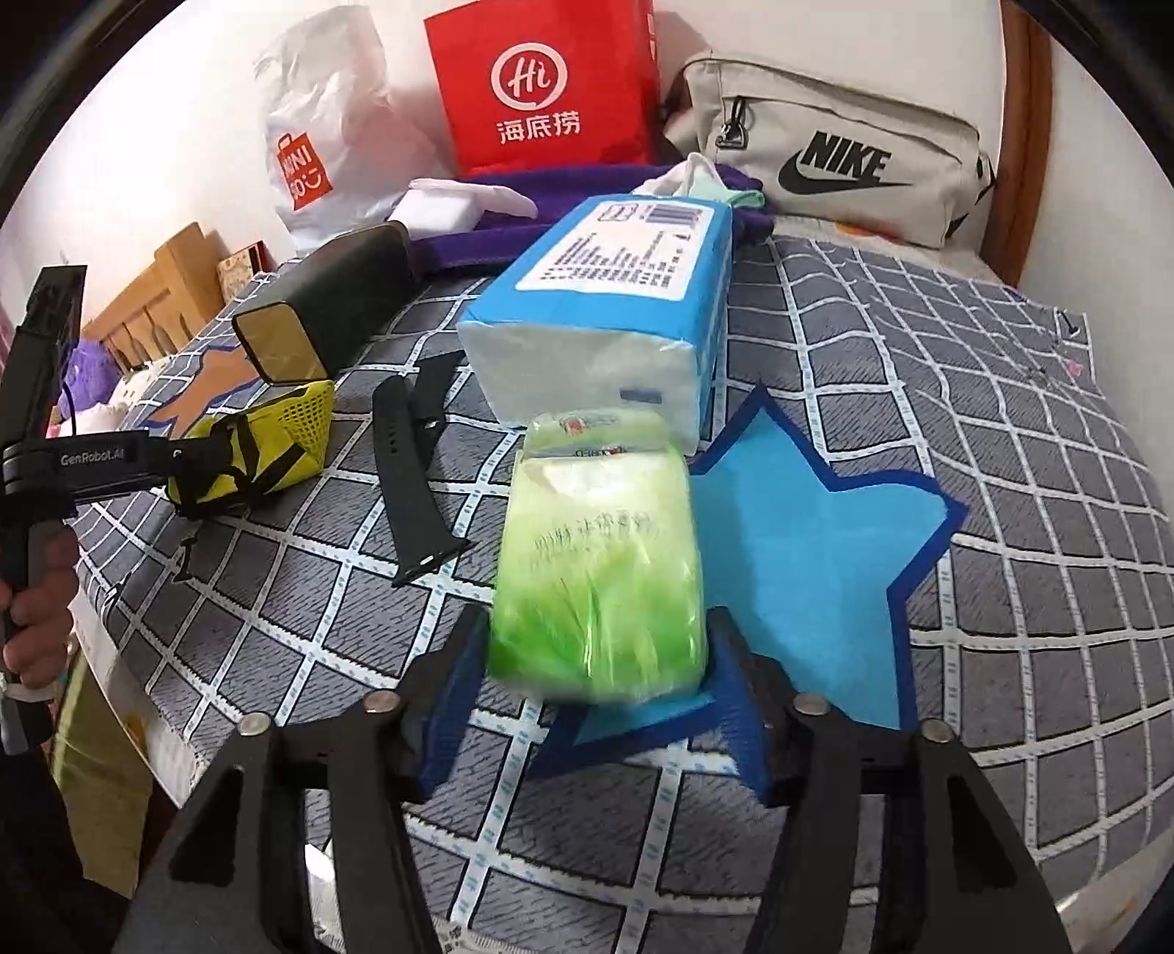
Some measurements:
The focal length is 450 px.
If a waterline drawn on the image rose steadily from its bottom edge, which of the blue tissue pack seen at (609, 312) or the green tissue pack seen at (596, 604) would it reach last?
The blue tissue pack
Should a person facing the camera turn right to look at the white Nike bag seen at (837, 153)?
No
